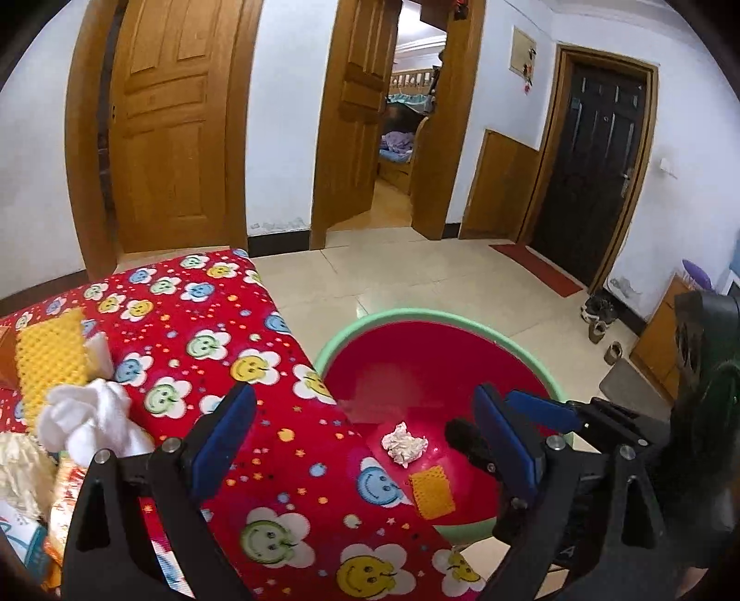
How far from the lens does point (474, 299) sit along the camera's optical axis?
1.400 meters

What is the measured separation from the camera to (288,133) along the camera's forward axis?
3.772 feet

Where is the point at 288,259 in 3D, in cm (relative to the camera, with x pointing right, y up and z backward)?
(-42.2, 25.3, -148.5)

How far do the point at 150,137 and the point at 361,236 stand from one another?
58.89 inches

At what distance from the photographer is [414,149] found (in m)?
2.813

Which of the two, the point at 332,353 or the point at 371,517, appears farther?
the point at 332,353

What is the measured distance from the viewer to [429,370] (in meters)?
0.354

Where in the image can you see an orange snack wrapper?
[65,504]

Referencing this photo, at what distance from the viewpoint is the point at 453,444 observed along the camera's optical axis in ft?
0.444

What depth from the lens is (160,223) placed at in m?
1.310

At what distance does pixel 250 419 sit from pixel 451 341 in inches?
10.44

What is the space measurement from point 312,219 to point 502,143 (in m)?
1.489

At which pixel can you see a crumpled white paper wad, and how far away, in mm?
(403, 443), 401 mm

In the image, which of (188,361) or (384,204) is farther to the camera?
(384,204)

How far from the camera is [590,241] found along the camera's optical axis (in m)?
1.718

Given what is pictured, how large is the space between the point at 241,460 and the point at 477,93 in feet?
6.869

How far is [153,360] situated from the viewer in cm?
18.3

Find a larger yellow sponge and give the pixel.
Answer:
(51, 356)

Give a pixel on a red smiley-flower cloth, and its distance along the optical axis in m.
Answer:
(222, 342), 0.215 m

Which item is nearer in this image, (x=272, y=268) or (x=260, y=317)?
(x=260, y=317)

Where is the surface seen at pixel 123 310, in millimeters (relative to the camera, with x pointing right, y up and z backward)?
(-258, -5, -220)
